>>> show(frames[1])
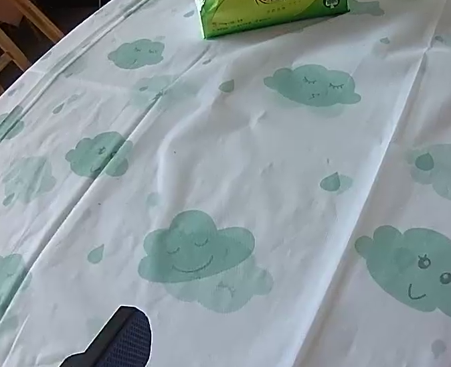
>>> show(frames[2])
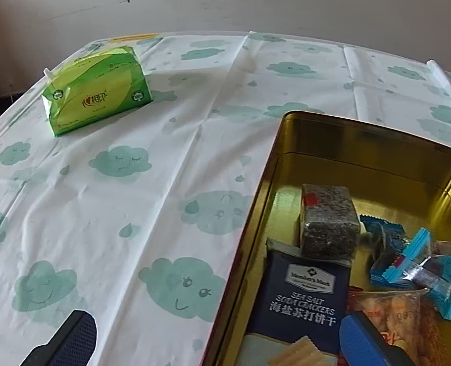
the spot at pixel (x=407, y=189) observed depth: 247 millimetres.
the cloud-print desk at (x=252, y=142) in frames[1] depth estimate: 267 millimetres.
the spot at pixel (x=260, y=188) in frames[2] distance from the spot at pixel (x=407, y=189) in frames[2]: 158 millimetres.
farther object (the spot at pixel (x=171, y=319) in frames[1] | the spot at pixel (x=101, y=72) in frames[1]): The spot at pixel (x=101, y=72) in frames[1].
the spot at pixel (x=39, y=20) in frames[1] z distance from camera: 1000 millimetres.
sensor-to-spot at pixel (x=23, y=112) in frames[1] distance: 374 millimetres.
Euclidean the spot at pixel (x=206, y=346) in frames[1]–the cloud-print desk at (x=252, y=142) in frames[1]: 133 millimetres.
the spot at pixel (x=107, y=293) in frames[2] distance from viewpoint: 199 millimetres.
